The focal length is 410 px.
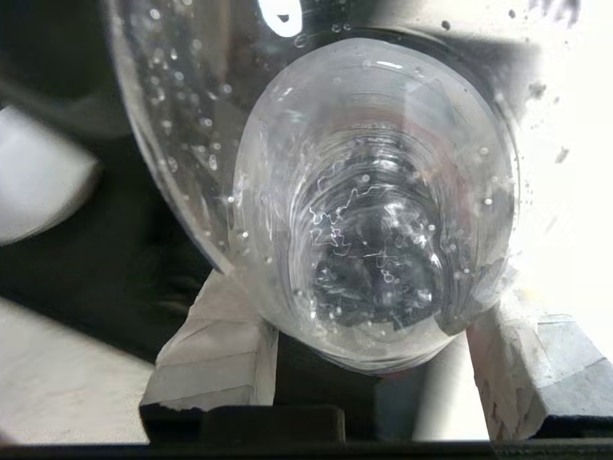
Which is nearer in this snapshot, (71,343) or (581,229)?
(581,229)

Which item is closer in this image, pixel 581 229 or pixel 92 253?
pixel 581 229

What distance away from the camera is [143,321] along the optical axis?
0.848ft

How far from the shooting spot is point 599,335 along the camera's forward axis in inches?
7.98

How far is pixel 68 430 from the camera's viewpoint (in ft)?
0.834

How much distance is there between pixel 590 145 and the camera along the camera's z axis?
9.13 inches

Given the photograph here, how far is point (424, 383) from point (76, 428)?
20.7 cm

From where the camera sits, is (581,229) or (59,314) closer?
(581,229)

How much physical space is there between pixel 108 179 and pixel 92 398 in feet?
0.467

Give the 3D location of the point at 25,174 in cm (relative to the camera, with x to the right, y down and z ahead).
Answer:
(-20.2, -4.0, 30.9)

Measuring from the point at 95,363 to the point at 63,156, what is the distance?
14.5 cm

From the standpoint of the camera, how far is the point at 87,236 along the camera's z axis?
0.941 ft

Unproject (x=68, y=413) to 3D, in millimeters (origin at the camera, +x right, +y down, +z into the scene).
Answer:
(-144, 111, 257)

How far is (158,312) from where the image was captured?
0.846 ft

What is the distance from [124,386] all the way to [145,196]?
0.120 meters

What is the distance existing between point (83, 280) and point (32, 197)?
7.5 cm

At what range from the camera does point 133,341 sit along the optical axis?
0.255 m

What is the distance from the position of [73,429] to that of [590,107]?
1.206 feet

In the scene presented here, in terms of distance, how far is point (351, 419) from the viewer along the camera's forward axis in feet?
0.710

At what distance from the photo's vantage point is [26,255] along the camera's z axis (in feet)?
0.964

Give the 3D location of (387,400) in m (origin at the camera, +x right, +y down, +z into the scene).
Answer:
(0.043, 0.089, 0.212)
